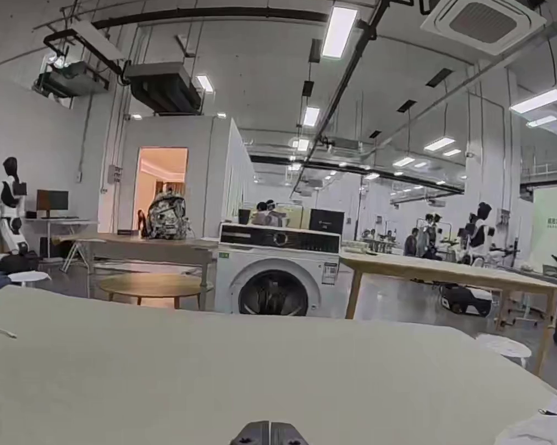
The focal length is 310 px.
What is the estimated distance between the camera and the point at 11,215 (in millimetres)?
2919

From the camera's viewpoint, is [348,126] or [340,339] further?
[348,126]

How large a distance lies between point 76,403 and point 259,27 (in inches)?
290.49

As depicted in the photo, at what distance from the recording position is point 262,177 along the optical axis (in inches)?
341.17

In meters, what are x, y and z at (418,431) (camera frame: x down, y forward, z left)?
(0.315, 0.381, -0.227)

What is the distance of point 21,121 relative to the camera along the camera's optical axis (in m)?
4.05

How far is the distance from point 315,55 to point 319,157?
2.87m

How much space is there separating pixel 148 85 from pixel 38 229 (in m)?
3.27

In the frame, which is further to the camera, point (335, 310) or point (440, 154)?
point (440, 154)

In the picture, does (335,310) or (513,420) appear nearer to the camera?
(513,420)

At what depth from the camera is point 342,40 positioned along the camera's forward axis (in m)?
3.77

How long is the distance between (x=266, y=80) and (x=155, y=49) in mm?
3280

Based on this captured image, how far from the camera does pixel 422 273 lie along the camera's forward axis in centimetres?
149.8

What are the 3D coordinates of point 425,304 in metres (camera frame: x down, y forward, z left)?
(1.187, 4.420, -2.308)

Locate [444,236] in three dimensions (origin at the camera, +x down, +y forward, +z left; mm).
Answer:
(175, 6346, -3671)

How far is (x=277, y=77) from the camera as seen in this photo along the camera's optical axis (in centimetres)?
855.1

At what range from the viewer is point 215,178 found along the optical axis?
6472 millimetres

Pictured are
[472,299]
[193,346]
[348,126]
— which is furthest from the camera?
[348,126]

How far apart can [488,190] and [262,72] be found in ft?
20.92

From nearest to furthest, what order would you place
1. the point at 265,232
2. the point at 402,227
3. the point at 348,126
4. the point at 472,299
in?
the point at 265,232, the point at 472,299, the point at 402,227, the point at 348,126

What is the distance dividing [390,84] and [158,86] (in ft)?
19.88

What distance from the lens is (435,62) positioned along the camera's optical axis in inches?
248.51

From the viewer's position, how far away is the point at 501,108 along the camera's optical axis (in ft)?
18.48
